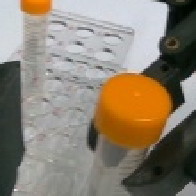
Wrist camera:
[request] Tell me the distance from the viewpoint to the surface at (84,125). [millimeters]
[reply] 243 millimeters, roughly.
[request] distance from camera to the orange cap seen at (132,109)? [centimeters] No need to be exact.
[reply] The camera is 11 centimeters from the orange cap seen at (132,109).
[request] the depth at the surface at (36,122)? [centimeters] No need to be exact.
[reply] Its depth is about 24 centimeters.
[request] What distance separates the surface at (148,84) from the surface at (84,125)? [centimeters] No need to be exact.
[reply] It comes to 13 centimeters.
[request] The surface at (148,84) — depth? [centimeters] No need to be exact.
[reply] The camera is 12 centimeters from the surface at (148,84).
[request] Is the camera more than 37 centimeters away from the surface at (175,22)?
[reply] nope
